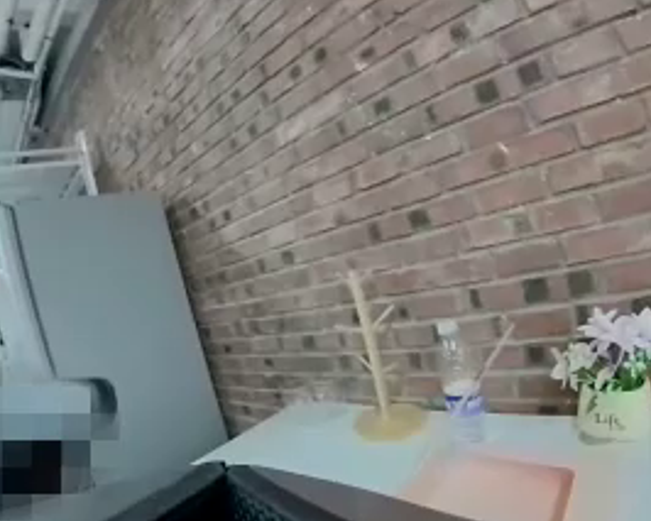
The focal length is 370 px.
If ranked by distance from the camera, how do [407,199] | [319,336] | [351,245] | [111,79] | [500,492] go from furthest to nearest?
[111,79], [319,336], [351,245], [407,199], [500,492]

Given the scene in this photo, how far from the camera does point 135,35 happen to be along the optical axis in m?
1.190

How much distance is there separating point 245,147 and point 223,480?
3.256 feet

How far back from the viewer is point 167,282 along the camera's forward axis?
44.02 inches

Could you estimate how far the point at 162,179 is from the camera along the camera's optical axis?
1255 millimetres

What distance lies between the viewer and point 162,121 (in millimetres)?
1190

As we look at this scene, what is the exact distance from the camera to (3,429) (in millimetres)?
108

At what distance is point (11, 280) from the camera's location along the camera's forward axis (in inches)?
28.55

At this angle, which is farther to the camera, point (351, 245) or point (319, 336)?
point (319, 336)

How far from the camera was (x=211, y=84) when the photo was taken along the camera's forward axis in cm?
101.7

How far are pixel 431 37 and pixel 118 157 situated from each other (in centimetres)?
134.2

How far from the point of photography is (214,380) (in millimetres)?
1292

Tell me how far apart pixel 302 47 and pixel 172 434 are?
1159 millimetres

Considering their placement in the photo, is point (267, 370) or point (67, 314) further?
point (267, 370)

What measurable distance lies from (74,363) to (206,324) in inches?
19.93

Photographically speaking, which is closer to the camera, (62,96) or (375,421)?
(375,421)

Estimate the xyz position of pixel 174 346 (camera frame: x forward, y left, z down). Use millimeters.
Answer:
(1092, 475, 278)

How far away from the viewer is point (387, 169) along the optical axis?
77.9cm

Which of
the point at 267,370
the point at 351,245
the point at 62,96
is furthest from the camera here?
the point at 62,96

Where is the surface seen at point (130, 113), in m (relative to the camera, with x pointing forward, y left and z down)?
(1.305, 0.760, -0.618)

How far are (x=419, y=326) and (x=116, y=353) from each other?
81.8 cm

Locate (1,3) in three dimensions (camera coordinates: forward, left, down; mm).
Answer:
(958, 1231, -1108)

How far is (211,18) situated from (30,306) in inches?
38.78
